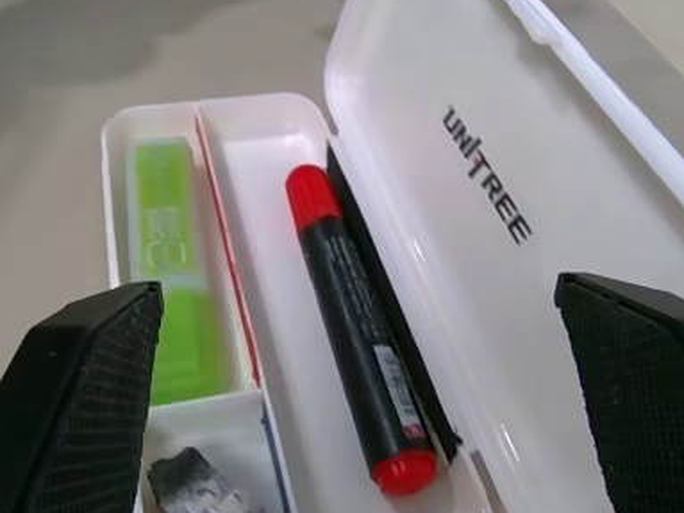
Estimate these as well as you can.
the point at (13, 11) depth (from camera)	34 cm
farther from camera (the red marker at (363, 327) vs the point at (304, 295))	The point at (304, 295)
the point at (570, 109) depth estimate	16 cm
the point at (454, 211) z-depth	21 cm
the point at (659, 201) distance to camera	14 cm
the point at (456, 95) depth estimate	20 cm
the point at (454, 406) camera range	20 cm
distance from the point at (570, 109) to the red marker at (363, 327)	8 cm
